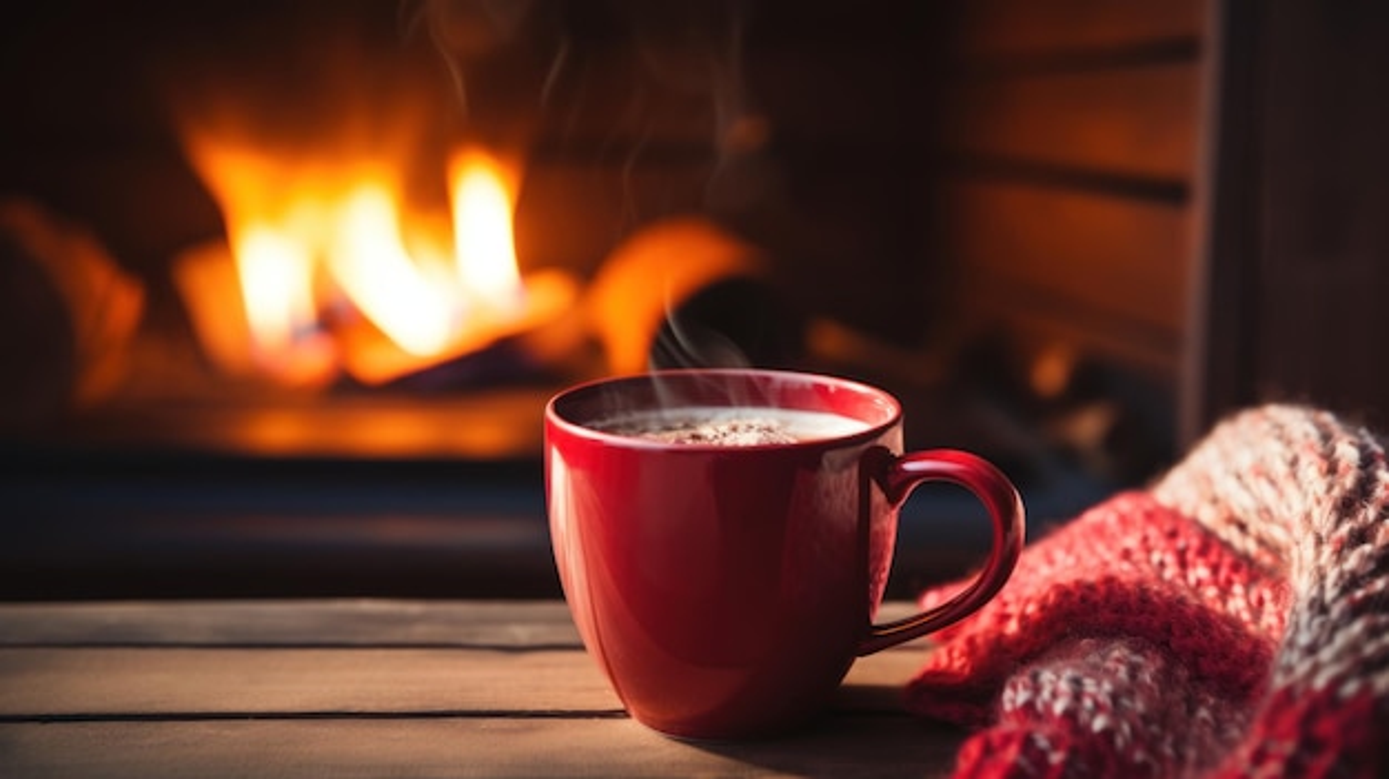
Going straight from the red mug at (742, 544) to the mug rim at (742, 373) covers eight centimetres.
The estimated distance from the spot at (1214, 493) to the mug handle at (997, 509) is nine centimetres.
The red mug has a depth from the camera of fifty-one centimetres.
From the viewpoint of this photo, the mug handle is fifty-three centimetres away.
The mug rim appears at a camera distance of fifty-eight centimetres.
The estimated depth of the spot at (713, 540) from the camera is fifty-one centimetres.
